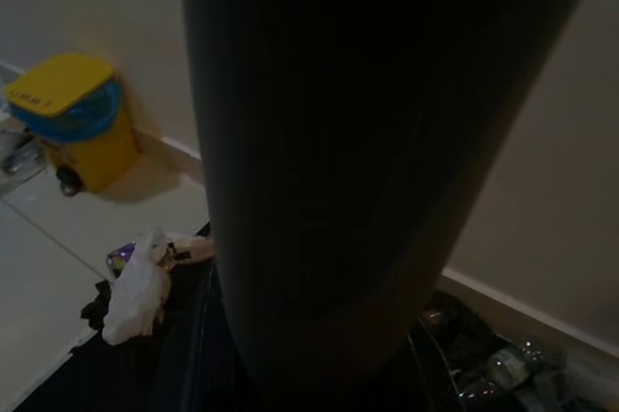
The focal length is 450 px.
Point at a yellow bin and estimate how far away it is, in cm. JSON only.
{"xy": [66, 99], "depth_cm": 78.2}
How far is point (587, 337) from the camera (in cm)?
53.0
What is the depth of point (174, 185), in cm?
88.0
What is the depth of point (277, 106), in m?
0.046
